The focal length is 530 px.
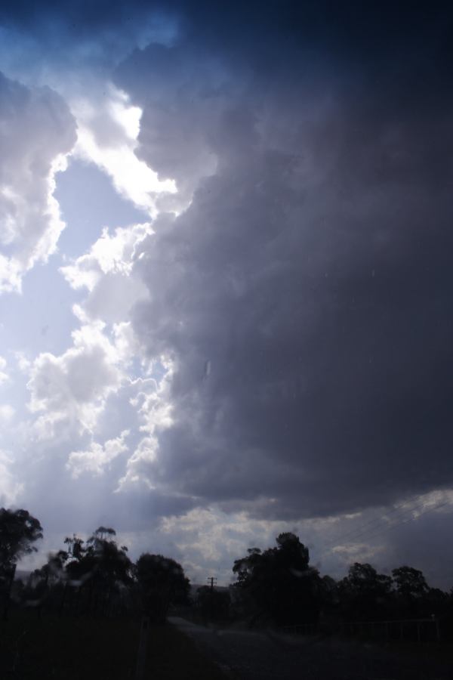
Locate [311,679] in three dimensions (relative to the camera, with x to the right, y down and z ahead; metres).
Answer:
(2.58, 10.31, 15.98)

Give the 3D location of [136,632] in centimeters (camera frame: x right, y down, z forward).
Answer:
(-807, 2617, 4706)

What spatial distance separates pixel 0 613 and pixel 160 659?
54.3m

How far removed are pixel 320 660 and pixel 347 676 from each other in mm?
7496

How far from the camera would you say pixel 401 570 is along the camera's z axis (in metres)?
75.8

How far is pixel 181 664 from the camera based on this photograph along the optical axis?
2050cm

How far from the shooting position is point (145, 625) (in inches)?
485

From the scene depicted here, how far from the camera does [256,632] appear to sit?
65.6 meters

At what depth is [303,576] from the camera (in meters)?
75.7

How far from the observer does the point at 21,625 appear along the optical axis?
43.0 m

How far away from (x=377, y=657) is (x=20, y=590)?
207 feet

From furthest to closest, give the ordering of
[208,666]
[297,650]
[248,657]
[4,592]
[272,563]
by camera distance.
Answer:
[272,563] → [4,592] → [297,650] → [248,657] → [208,666]

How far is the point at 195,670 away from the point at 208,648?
15.3 metres

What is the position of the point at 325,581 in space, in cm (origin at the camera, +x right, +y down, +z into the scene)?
(1481, 3625, 7906)

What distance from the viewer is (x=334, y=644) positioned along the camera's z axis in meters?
39.2

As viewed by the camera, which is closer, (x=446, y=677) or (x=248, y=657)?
(x=446, y=677)

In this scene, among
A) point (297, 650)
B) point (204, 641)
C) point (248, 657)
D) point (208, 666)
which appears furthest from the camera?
point (204, 641)

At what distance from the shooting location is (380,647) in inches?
1348

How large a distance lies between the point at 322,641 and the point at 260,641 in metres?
5.16

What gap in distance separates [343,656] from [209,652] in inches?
287

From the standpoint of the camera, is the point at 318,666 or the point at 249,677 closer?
the point at 249,677

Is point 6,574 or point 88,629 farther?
point 6,574

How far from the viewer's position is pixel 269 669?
64.3ft
